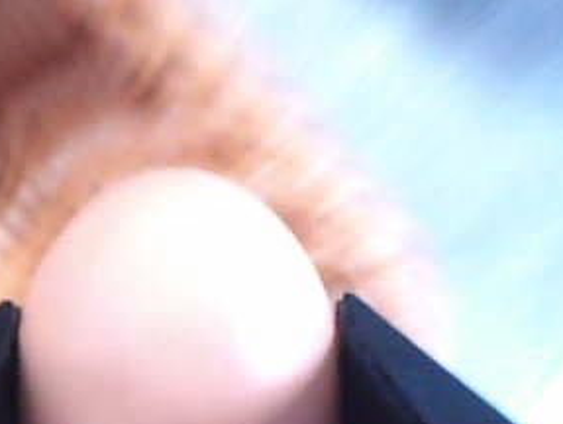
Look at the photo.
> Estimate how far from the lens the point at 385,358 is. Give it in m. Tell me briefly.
I'd estimate 0.105m.
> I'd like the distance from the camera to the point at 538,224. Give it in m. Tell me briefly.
0.282m or so.
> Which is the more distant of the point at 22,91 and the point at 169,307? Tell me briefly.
The point at 22,91 is farther.
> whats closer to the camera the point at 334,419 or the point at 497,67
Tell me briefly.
It's the point at 334,419.
